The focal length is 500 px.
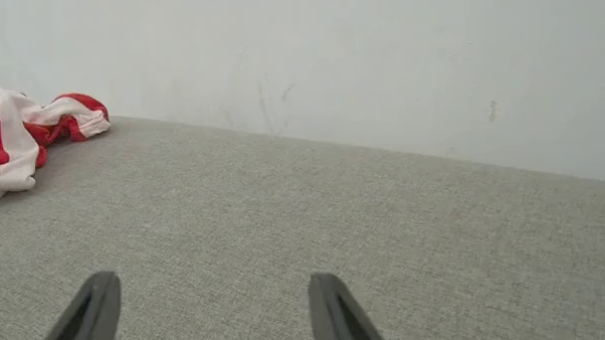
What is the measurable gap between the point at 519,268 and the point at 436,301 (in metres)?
0.05

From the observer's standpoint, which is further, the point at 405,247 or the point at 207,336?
the point at 405,247

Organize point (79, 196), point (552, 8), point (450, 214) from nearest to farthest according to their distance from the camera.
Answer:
point (450, 214), point (79, 196), point (552, 8)

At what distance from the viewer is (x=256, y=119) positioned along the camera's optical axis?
0.69m

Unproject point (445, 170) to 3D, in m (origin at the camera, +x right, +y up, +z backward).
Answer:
(0.105, -0.002, -0.398)

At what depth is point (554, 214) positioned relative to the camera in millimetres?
329

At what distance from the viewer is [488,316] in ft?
0.78

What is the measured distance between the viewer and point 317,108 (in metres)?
0.64

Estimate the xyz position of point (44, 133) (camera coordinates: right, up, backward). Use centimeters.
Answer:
(-25.5, 4.0, -47.2)

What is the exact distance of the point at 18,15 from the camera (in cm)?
83.4

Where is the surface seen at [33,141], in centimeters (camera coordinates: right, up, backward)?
(-23.9, 2.9, -42.2)

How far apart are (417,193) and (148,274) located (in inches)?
7.51

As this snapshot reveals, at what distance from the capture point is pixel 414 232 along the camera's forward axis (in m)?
0.31

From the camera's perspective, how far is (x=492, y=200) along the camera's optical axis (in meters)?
0.35

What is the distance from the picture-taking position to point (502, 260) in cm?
27.9

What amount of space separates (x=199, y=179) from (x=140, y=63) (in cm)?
42.0

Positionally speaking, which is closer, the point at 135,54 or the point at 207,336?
the point at 207,336

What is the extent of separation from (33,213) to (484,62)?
434mm

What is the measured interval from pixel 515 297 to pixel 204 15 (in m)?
0.53

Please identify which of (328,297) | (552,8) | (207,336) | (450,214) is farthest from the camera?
(552,8)

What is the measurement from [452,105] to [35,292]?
0.44 m

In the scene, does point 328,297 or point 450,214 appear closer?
point 328,297

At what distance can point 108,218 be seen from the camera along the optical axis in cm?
33.8
